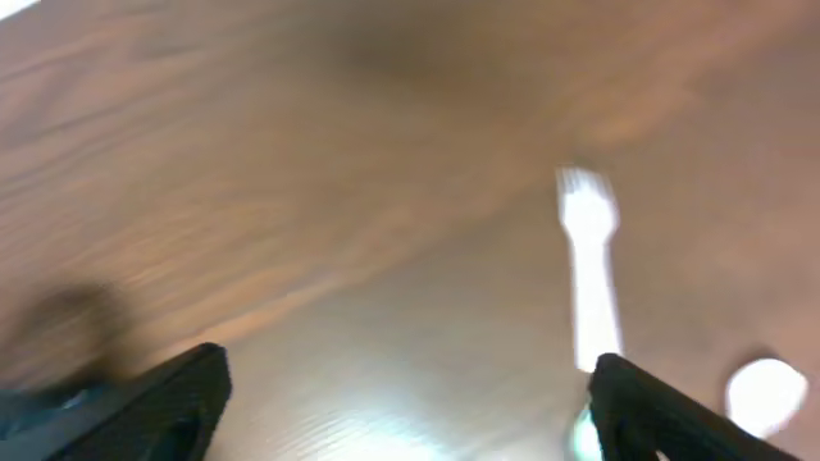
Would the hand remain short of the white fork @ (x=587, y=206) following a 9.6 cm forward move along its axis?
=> Yep
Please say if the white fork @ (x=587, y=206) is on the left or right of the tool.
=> Right
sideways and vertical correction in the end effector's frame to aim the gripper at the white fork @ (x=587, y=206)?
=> Right: 14.3 cm and down: 5.0 cm
